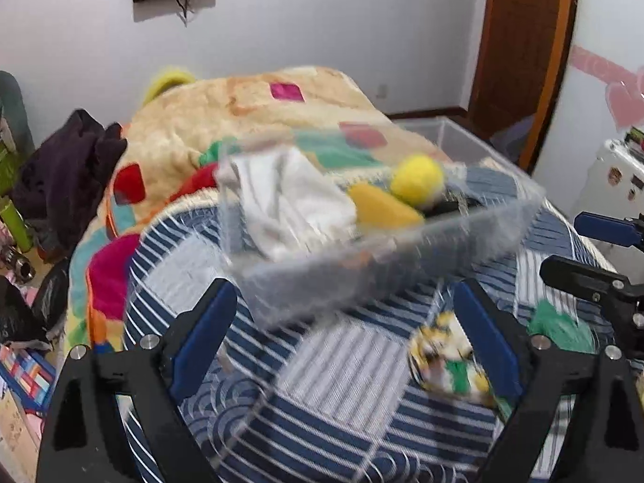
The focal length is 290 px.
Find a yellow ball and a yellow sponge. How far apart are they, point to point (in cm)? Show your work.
Yellow ball: pixel (417, 184), depth ≈ 21.6 cm
Yellow sponge: pixel (378, 209), depth ≈ 20.7 cm
Difference across the image ≈ 3.6 cm
Depth difference = 21.6 - 20.7 = 0.9 cm
Straight-line distance = √(difference across the image² + depth difference²) = √(3.6² + 0.9²) = 3.7 cm
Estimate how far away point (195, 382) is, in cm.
6.6
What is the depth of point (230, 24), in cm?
114.4
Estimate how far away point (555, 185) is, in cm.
112.6
